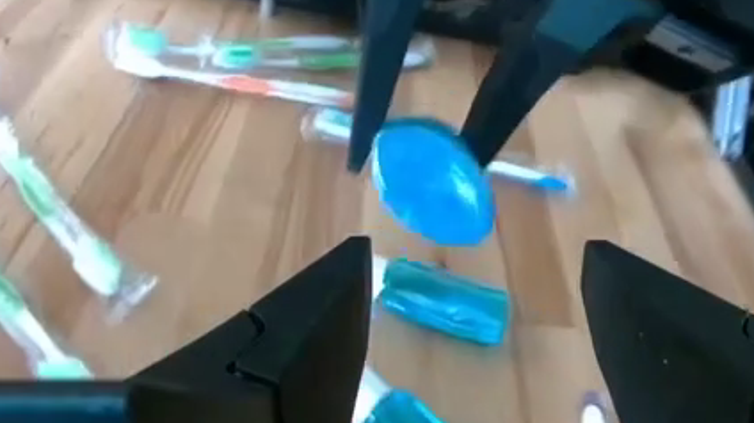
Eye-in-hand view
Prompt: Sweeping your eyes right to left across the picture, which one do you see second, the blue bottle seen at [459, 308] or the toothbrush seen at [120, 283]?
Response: the toothbrush

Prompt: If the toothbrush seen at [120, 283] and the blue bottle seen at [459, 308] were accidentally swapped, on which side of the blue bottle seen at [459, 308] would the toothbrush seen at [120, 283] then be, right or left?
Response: right

